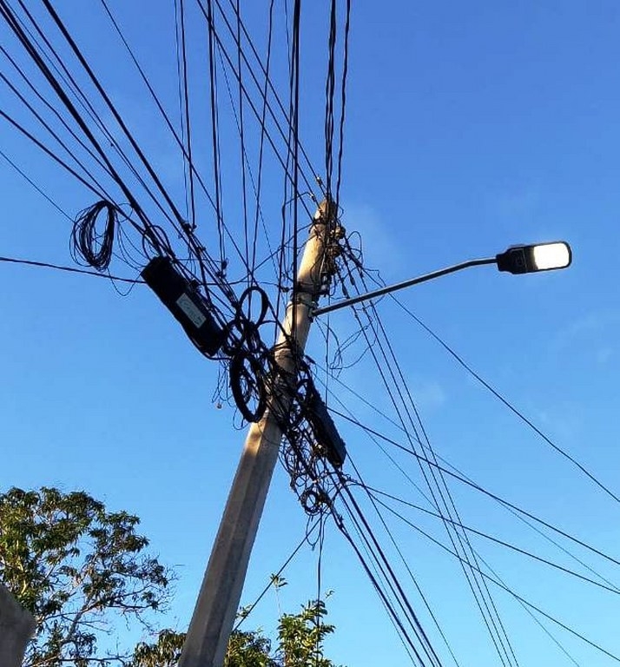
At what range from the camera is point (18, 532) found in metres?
14.1

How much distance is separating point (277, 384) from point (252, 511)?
92 centimetres

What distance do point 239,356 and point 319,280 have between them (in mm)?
1559

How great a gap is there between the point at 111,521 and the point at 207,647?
1229 cm

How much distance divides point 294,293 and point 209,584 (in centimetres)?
229

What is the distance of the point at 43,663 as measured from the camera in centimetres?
1343

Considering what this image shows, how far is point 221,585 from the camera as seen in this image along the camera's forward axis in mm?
3990

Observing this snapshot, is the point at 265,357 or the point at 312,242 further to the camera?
the point at 312,242

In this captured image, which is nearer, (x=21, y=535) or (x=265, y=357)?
(x=265, y=357)

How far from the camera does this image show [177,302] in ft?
13.0

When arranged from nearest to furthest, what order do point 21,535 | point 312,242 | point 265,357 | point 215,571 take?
point 215,571, point 265,357, point 312,242, point 21,535

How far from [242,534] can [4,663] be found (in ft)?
4.20

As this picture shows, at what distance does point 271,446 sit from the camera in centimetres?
468

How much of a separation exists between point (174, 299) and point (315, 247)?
2416 mm

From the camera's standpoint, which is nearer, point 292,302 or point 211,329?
point 211,329

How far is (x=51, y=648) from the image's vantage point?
1371cm

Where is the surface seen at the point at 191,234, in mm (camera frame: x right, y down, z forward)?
(-667, -559, 4410)

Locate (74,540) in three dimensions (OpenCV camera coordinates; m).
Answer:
(-4.44, 3.90, 14.77)

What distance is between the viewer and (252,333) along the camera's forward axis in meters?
4.67

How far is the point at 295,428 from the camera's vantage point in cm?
504

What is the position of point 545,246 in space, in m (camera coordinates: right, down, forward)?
(1.58, -0.59, 5.27)

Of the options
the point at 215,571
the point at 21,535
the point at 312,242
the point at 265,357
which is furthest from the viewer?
the point at 21,535

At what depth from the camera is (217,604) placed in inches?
154
